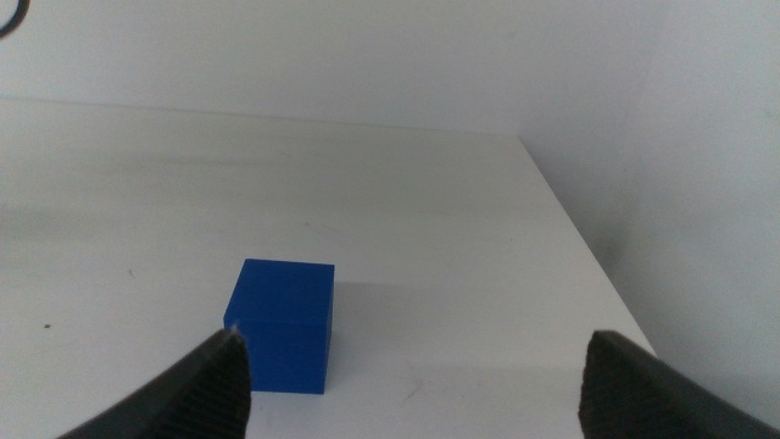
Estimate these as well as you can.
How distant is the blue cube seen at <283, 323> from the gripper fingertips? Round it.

0.16 metres

